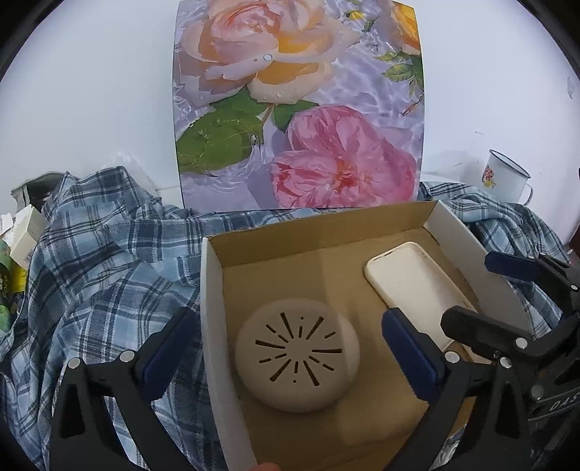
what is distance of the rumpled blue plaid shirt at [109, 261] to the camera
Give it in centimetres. 19.5 cm
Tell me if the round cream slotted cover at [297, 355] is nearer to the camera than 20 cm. yep
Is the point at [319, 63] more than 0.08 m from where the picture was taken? yep
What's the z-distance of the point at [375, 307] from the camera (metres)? 0.165 m
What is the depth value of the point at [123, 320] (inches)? 5.6 in
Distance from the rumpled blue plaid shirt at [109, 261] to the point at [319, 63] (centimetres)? 32.2 cm
